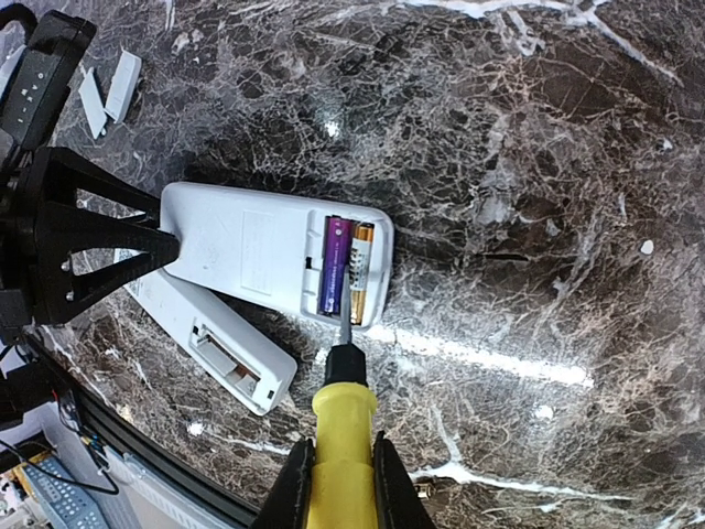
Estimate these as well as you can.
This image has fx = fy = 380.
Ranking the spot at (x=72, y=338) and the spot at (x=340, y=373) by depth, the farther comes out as the spot at (x=72, y=338).
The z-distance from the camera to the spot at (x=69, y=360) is 0.365 m.
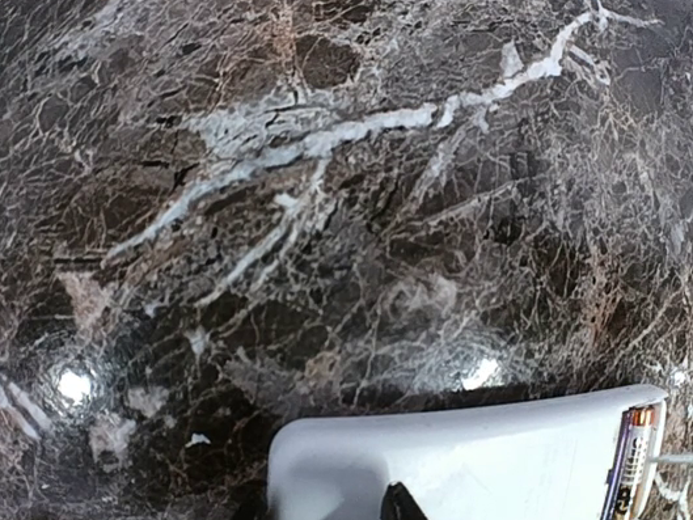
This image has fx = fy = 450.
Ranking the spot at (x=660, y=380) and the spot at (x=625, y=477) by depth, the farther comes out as the spot at (x=660, y=380).
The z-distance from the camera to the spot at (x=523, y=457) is 0.104 m.
